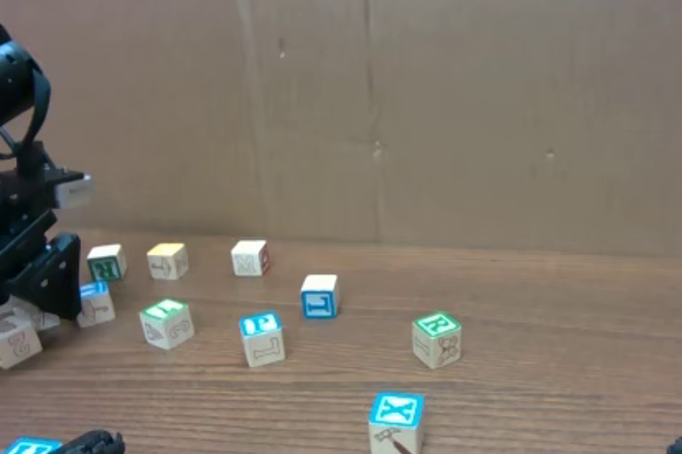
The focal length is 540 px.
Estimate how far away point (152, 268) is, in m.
0.57
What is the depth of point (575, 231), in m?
0.60
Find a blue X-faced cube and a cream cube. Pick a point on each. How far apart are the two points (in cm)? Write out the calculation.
Blue X-faced cube: pixel (322, 283), depth ≈ 49.3 cm
Cream cube: pixel (7, 339), depth ≈ 43.1 cm
Offset in the image plane ≈ 25.1 cm
Depth offset = 49.3 - 43.1 = 6.2 cm
Straight-line distance = sqrt(offset in the image plane^2 + depth offset^2) = sqrt(25.1^2 + 6.2^2) = 25.9 cm
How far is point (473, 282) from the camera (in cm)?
55.4
